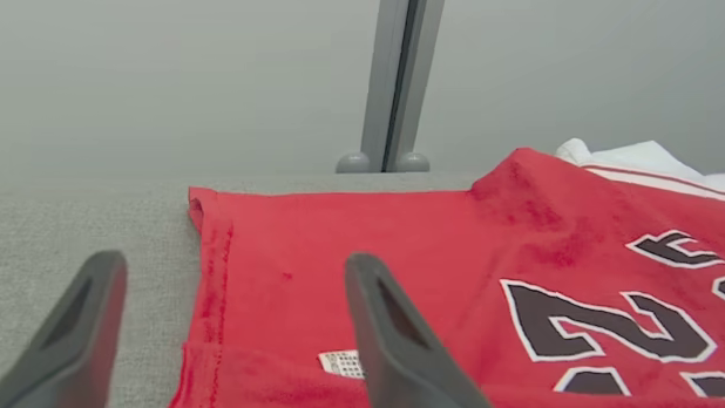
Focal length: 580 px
What is the depth value of the surface at (21, 222) in centimeters? Answer in JSON.
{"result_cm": 30.2}
So how far away from us is the surface at (115, 212) in this picture in centimeters? Answer in JSON.
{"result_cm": 31.7}
i need the depth for the surface at (279, 341)
Use centimeters. Answer in JSON.
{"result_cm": 23.0}
Compute the depth of the surface at (700, 119) in camera coordinates. Use centimeters. Answer in JSON.
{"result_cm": 75.0}
The surface at (48, 391) — depth in centimeters? Answer in JSON.
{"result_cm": 6.6}
